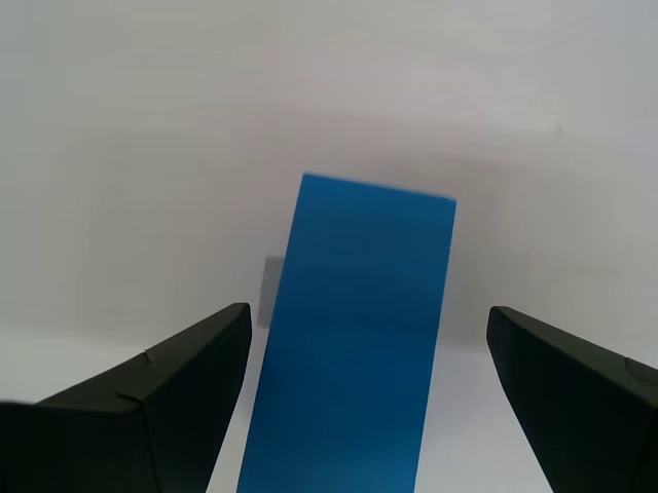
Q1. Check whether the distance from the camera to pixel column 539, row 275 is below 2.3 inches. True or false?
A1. False

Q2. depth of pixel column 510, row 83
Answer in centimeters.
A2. About 15.4 centimeters

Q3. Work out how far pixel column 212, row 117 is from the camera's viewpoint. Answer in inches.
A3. About 6.0 inches

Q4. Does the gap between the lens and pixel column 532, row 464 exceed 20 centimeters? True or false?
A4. False

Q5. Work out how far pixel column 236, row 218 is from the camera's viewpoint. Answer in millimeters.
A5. About 148 millimeters

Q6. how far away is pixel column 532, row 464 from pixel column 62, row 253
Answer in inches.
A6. About 7.1 inches

